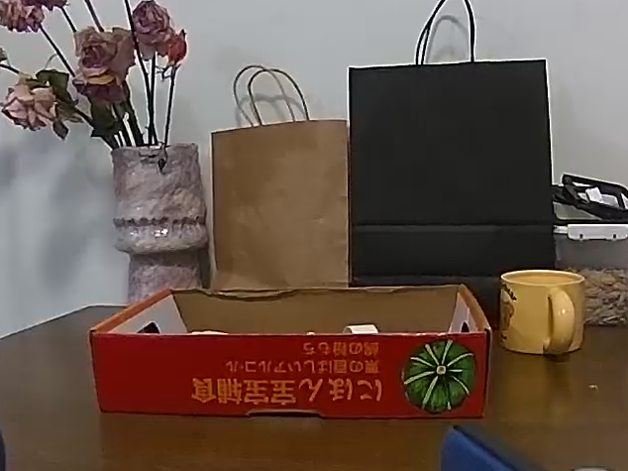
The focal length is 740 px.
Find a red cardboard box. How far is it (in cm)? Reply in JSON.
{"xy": [176, 353], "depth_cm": 58.9}
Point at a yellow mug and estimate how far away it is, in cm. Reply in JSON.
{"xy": [540, 308], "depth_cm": 70.5}
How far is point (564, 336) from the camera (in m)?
0.665
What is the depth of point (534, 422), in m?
0.527
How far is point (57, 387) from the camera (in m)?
0.688
